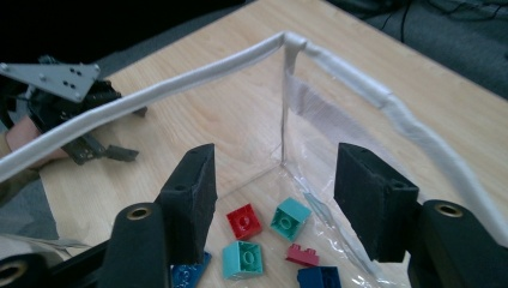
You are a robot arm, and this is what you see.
Seen from the camera, which is farther off, the blue brick at [321, 276] or the teal brick at [290, 219]? Reply in plain English. Checking the blue brick at [321, 276] against the teal brick at [290, 219], the farther from the camera turns out to be the teal brick.
How wide is the red brick at [243, 220], for grasping purposes? Reply in plain English. The red brick at [243, 220] is roughly 3.0 centimetres across.
What's the camera depth reading for the red brick at [243, 220]? Reply in plain English. In this image, the depth of the red brick at [243, 220] is roughly 29.9 centimetres.
